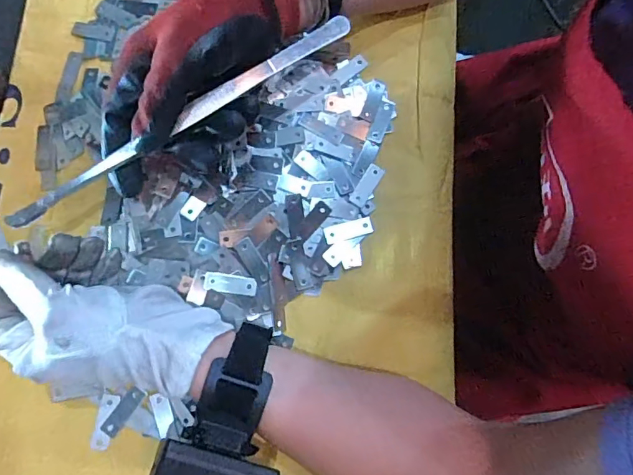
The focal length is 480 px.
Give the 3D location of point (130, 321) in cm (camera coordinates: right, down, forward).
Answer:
(-10.0, 4.5, 25.6)

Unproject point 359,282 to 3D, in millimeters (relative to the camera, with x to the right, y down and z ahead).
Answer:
(31, 32, 340)

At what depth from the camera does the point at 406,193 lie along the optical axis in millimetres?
351

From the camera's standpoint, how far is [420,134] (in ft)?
1.200

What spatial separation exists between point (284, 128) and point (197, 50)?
0.331 feet

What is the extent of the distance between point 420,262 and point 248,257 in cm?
12.4

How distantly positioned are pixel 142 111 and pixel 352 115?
159mm

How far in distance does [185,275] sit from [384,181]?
0.159 metres

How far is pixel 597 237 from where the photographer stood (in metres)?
0.262

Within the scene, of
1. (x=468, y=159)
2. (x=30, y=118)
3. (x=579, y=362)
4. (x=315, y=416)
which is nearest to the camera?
(x=315, y=416)

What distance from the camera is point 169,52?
0.879ft

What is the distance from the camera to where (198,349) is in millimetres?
260

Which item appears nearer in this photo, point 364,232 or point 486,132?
point 364,232

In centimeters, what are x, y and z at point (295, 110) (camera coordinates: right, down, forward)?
(-1.6, -9.6, 36.2)

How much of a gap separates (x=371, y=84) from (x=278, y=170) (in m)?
0.102

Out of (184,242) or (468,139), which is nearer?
(184,242)

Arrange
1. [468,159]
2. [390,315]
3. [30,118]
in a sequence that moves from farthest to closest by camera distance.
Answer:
1. [468,159]
2. [30,118]
3. [390,315]

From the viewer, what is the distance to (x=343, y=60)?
38.2 cm

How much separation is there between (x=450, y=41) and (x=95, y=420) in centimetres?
39.2

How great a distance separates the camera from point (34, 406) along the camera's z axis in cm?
32.4

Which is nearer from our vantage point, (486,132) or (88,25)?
(88,25)

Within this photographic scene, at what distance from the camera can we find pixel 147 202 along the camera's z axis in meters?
0.340

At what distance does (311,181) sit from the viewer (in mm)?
352
